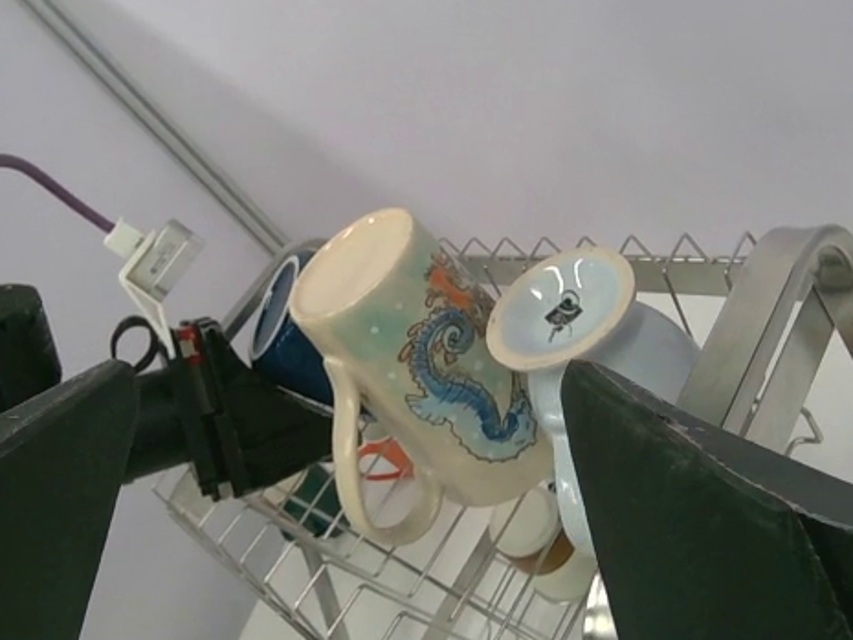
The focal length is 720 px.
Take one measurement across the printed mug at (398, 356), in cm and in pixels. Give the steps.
Physical size: about 14.6 cm
Edges: (348, 228), (456, 501)
Apparent size = sqrt((456 - 348)^2 + (501 - 228)^2) = 294 px
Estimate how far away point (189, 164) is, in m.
1.04
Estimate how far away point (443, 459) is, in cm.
34.4
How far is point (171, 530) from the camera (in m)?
0.95
